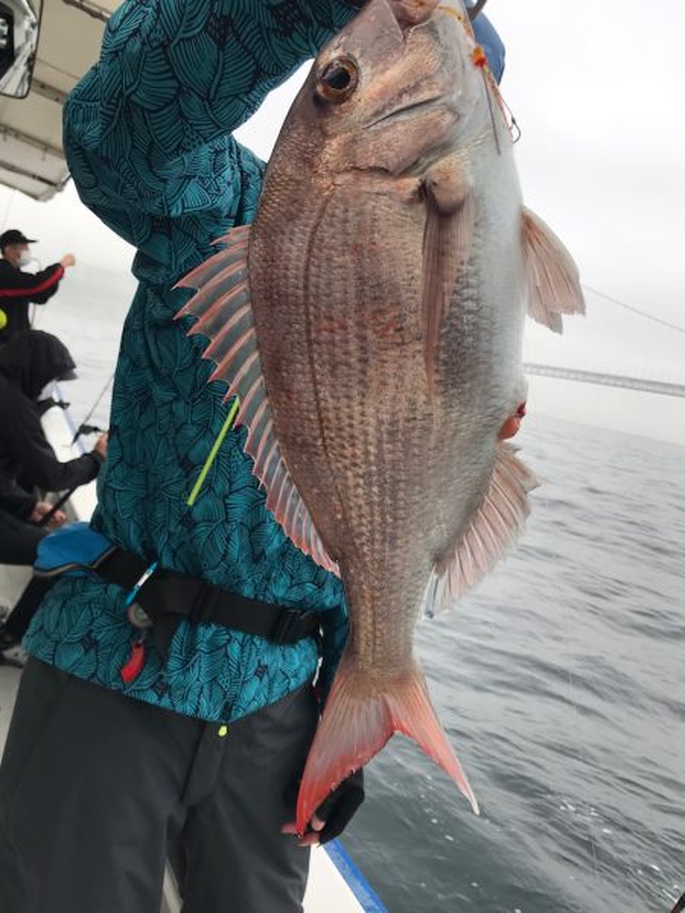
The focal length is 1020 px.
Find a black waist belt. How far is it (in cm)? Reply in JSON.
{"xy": [201, 604], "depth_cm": 114.2}
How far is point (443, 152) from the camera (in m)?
0.803
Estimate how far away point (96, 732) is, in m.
1.137
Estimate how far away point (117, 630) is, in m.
1.167
